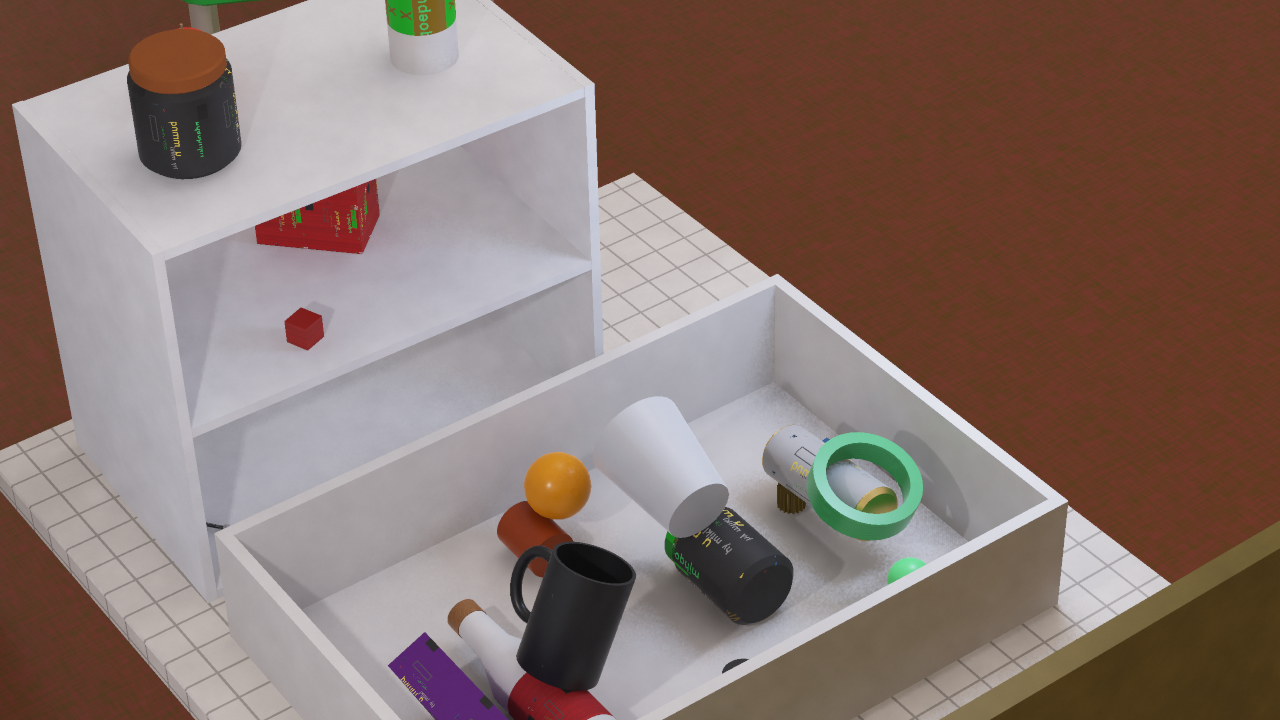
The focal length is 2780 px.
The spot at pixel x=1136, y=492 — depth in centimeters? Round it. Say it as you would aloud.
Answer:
three hundred fifty-five centimetres
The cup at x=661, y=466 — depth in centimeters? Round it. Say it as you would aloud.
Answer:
two hundred thirty-seven centimetres
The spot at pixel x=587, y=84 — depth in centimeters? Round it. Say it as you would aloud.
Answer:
two hundred thirty-nine centimetres
